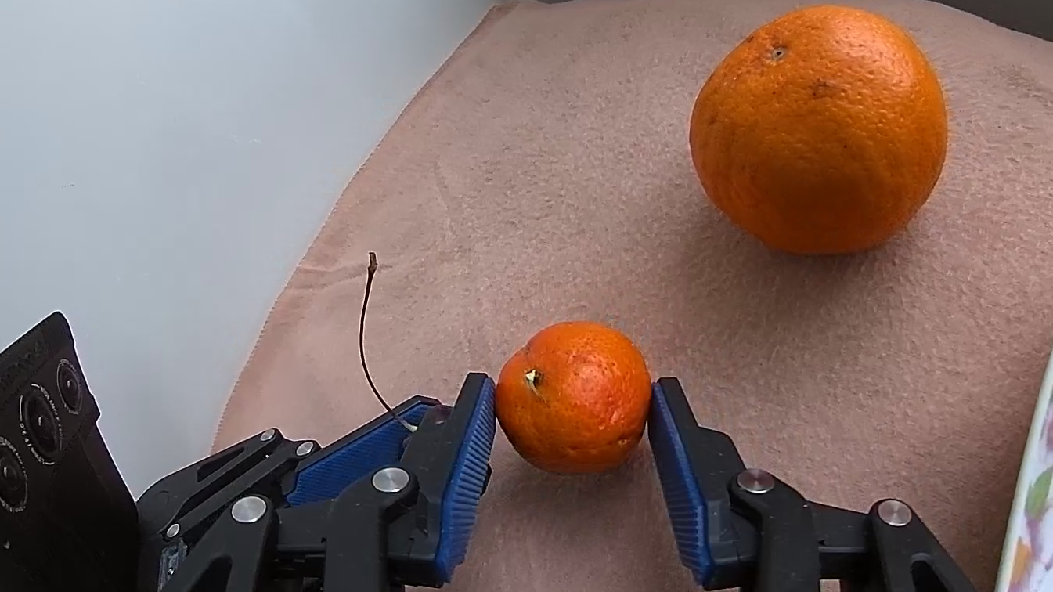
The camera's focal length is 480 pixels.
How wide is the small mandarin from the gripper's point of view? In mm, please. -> About 38 millimetres.
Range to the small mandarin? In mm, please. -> About 106 millimetres.
